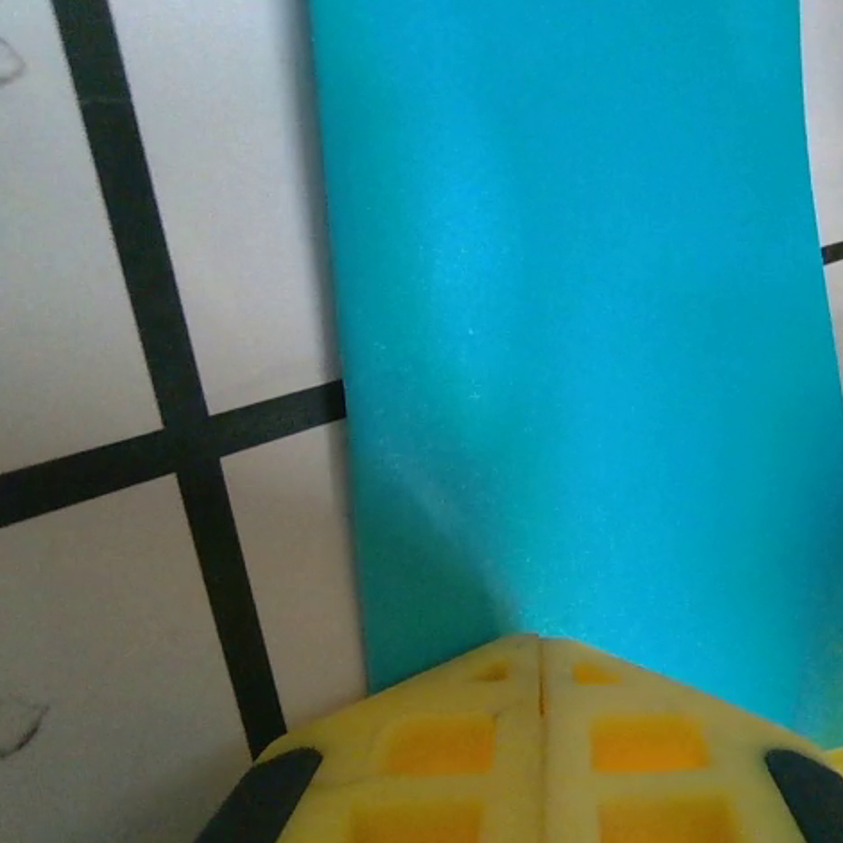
The remaining forward travel before the fingers are even with the teal sheet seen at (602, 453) is 0.7 inches.
Measured in the wrist cam image, the teal sheet's vertical distance from the end effector's aim line is 0.9 inches up.
